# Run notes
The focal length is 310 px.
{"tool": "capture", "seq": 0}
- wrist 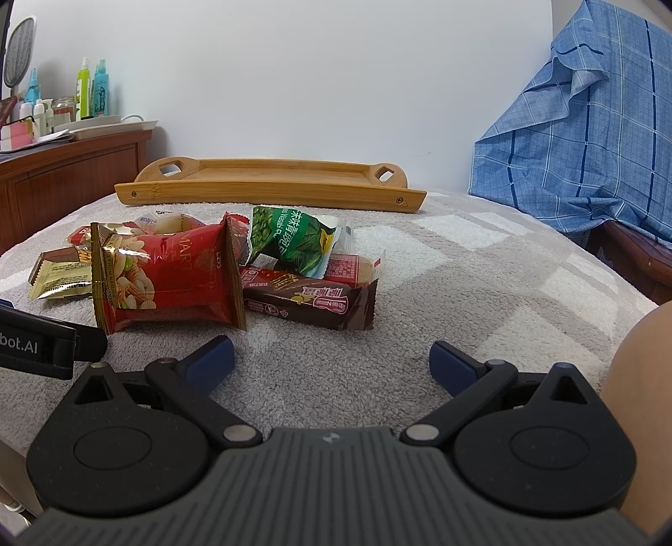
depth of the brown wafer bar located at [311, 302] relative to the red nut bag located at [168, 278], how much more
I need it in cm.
2.9 cm
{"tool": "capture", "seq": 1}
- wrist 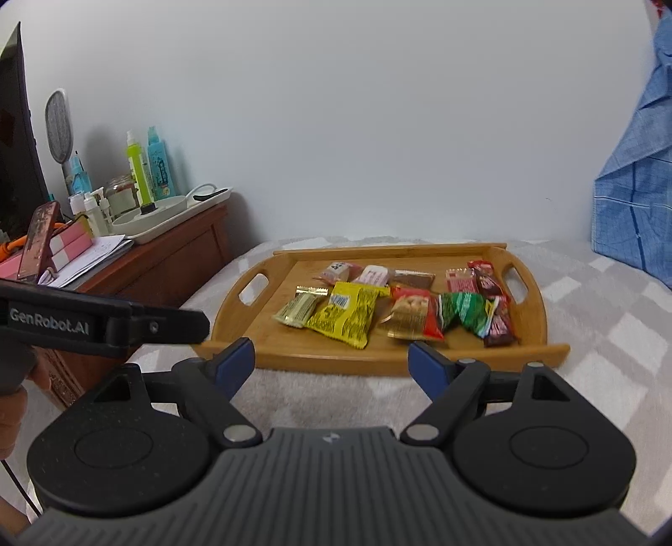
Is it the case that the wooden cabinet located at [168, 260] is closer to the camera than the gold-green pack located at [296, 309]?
no
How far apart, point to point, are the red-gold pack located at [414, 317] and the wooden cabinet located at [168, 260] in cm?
43.3 cm
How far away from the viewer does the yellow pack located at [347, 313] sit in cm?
33.6 cm
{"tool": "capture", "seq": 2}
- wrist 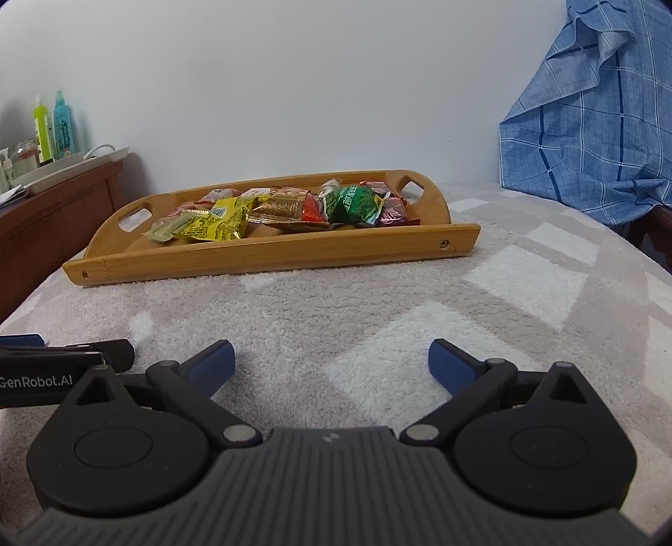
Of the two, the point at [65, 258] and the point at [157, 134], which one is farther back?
the point at [157, 134]
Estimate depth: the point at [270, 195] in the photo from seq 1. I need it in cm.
69.3 cm
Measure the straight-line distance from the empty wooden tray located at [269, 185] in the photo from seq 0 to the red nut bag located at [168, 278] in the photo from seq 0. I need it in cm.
21.6 cm
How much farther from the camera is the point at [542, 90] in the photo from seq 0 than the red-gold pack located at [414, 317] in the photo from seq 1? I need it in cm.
28.6 cm
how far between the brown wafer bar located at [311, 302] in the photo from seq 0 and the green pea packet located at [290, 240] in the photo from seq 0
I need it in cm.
4.5 cm
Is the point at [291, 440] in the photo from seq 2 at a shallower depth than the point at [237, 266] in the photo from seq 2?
yes
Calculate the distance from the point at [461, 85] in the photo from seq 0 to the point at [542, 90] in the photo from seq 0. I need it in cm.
22.6 cm
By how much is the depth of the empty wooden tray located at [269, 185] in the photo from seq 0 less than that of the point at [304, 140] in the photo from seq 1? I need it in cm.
28.2 cm
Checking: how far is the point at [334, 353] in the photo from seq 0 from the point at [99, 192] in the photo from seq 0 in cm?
59.7 cm
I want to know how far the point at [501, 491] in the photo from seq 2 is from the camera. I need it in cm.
3.7 cm
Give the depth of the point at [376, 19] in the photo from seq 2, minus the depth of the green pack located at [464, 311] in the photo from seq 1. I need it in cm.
17.9 cm
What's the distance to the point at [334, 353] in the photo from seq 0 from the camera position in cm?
15.4 cm
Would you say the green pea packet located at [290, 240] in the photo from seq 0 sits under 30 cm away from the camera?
yes
